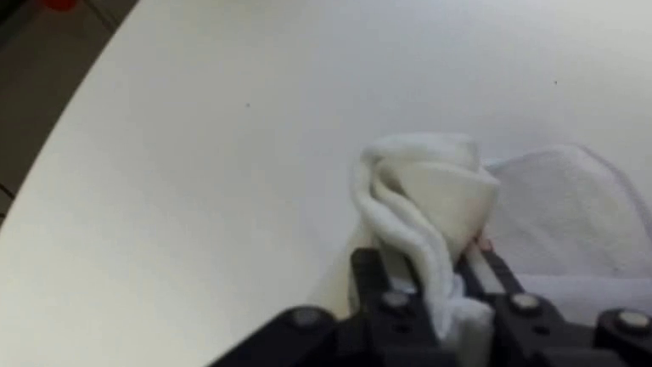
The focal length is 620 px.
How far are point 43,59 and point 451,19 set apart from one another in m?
1.28

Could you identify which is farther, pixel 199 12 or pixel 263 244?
pixel 199 12

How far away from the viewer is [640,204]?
0.21 m

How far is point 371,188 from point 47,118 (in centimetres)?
125.1

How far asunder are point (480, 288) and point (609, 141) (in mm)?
109

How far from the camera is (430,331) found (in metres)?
0.12

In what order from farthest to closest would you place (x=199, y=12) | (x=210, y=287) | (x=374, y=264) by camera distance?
(x=199, y=12), (x=210, y=287), (x=374, y=264)

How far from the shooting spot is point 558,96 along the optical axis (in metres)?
0.23

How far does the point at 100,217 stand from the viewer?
250 mm

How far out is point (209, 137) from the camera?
0.25 m

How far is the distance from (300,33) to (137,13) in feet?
0.26

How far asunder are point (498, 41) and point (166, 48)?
0.14 m

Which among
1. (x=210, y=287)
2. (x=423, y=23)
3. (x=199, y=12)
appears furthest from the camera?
(x=199, y=12)

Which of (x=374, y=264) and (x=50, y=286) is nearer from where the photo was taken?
(x=374, y=264)

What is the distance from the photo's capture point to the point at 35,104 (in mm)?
1284

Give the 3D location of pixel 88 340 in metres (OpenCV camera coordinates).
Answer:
(-0.090, 0.059, 0.231)

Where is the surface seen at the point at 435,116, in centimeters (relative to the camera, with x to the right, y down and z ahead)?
(4.1, -2.5, 23.6)

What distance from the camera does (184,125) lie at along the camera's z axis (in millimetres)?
258

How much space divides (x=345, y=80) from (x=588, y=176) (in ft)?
0.32

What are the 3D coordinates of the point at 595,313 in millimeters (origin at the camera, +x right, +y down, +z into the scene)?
(75, 36, 175)

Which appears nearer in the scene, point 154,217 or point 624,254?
point 624,254

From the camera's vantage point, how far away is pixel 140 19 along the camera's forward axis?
0.28 meters

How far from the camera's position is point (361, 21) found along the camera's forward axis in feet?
0.85
